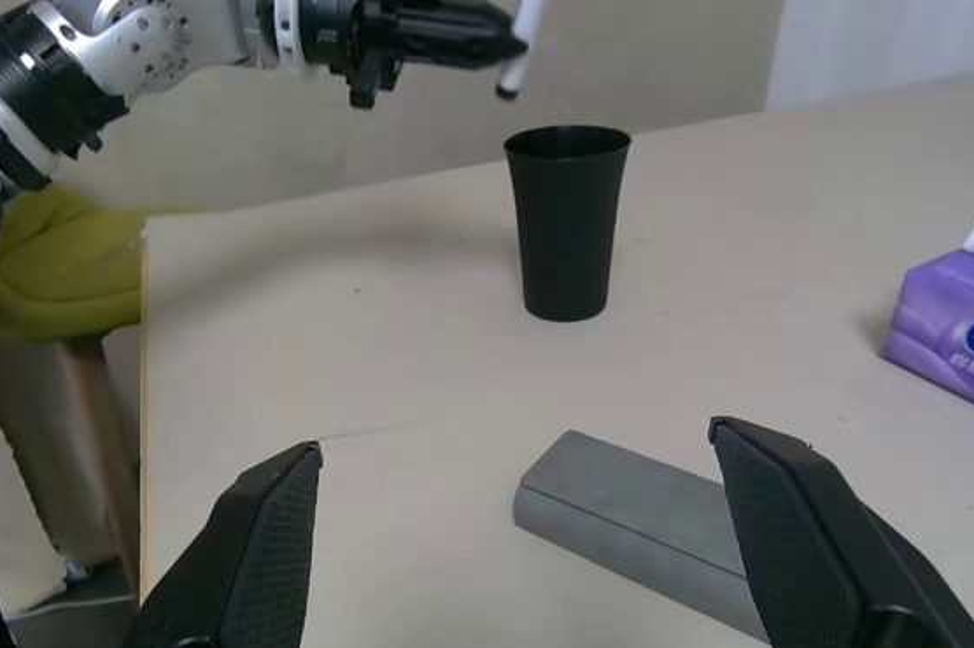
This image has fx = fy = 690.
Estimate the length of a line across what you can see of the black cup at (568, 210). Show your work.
Actual span ≈ 13.2 cm
Edge pixels: (568, 126), (568, 321)
Span in pixels = 321 - 126 = 195 px
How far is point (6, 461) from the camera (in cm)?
110.9
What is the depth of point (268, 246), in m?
0.657
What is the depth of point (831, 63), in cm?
116.1
